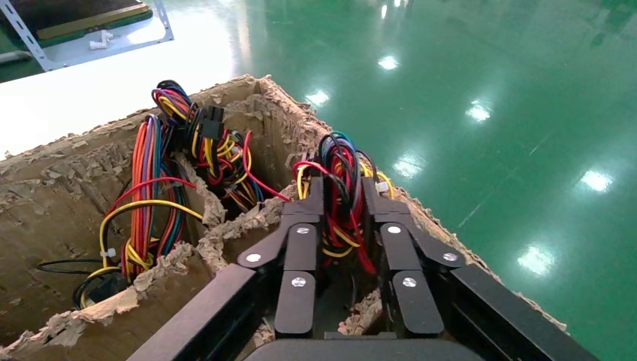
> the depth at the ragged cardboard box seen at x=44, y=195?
0.20m.
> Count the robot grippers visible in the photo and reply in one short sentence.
There is one robot gripper.
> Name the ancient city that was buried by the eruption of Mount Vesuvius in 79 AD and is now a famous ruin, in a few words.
Pompeii, in Italy
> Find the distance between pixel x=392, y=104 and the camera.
1.66m.
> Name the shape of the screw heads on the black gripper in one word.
Round
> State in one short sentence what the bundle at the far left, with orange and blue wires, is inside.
The bundle of wires is in a cardboard box with torn edges.
